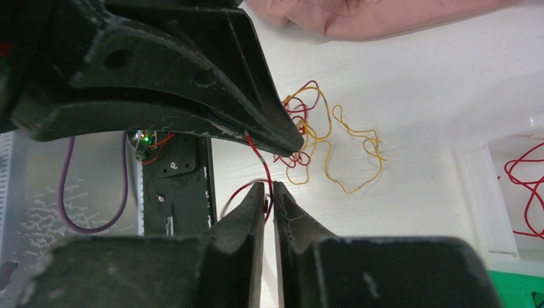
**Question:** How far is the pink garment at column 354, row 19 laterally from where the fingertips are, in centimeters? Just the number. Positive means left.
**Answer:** -10.7

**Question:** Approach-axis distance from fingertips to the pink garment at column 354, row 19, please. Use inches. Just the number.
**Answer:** 10.7

